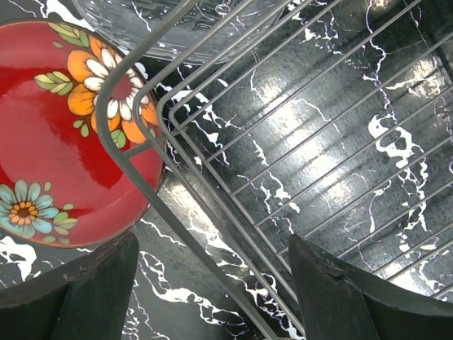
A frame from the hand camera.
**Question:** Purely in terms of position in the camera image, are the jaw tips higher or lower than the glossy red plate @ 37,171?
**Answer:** The jaw tips are lower in the camera image.

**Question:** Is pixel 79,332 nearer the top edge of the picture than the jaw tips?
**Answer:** No.

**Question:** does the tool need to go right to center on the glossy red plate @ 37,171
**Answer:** no

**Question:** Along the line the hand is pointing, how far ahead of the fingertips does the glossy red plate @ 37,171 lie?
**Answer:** About 8.8 centimeters, forward only.

